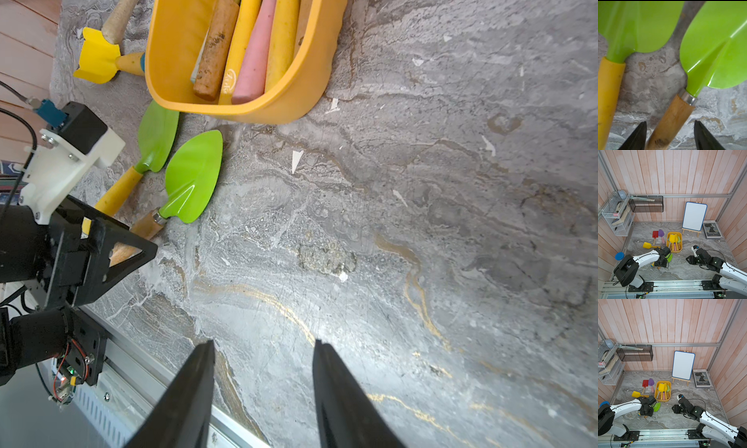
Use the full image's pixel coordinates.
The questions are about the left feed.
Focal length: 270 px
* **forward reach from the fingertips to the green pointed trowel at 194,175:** 0.194 m
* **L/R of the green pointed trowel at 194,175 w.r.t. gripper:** Left
